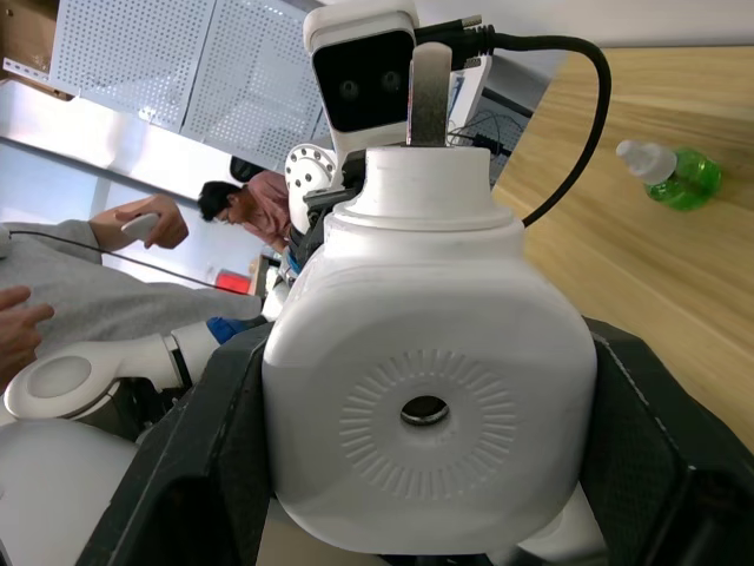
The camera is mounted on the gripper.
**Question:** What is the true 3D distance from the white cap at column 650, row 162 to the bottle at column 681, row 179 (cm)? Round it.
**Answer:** 3 cm

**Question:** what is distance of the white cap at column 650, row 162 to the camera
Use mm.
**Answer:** 338 mm

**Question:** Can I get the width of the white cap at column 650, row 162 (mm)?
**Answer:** 25 mm

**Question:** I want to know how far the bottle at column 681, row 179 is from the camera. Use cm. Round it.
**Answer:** 34 cm

